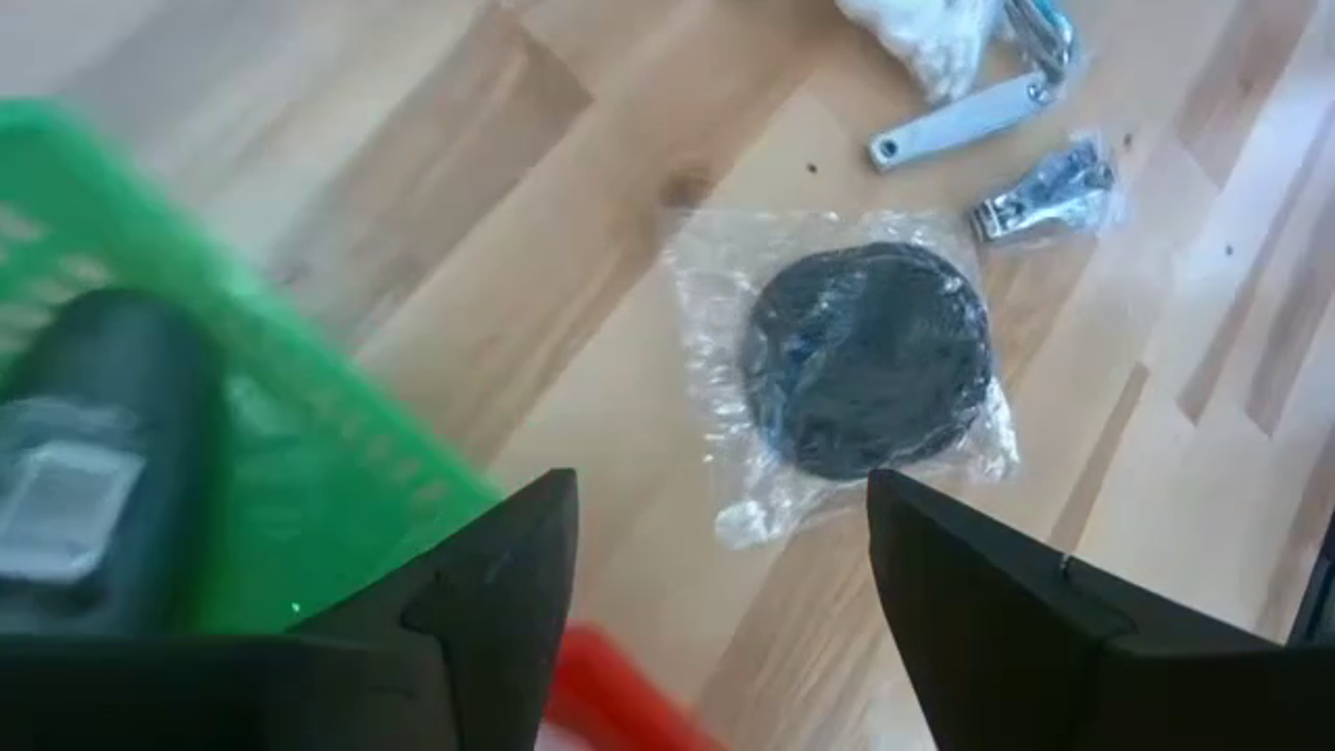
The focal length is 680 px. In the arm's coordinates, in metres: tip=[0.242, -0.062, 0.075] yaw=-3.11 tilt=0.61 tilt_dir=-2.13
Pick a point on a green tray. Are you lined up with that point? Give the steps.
Green tray: pixel (345, 493)
Going straight down, the gripper lands at: (597, 493)
Error right in the picture ≈ -0.064 m
Error up in the picture ≈ 0.000 m
Picture right, in the arm's axes = (cos(yaw), sin(yaw)) = (cos(-3.11), sin(-3.11)) = (-1.000, -0.032)
Picture up, in the arm's axes = (-sin(yaw), cos(yaw)) = (0.032, -1.000)
Move = error right · picture right + error up · picture up = -0.064 · (-1.000, -0.032) + 0.000 · (0.032, -1.000) = (0.064, 0.002) m
Goal = tip + move = (0.242, -0.062) + (0.064, 0.002) = (0.306, -0.060) m
Distance to move = √(0.064² + 0.002²) = 0.064 m
Lined up (within 0.02 m)? 0.064 ≥ 0.02, so no
